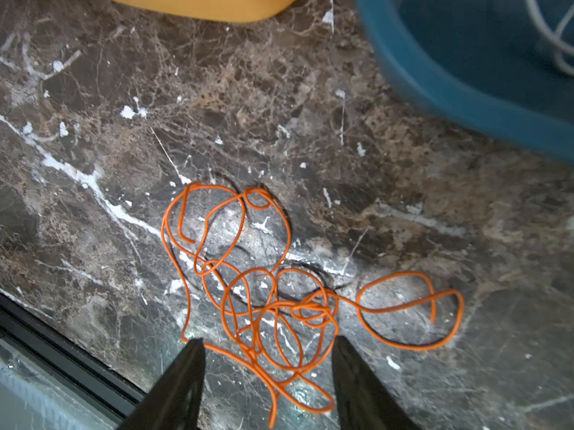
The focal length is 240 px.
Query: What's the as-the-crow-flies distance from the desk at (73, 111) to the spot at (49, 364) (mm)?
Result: 255 mm.
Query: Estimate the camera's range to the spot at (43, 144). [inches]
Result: 6.7 in.
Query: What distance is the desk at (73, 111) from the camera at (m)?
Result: 0.158 m.
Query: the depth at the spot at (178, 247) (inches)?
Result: 6.3 in.
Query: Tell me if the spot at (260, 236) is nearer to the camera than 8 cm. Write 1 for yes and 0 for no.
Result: 0
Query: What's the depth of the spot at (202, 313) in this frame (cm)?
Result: 17.1 cm.
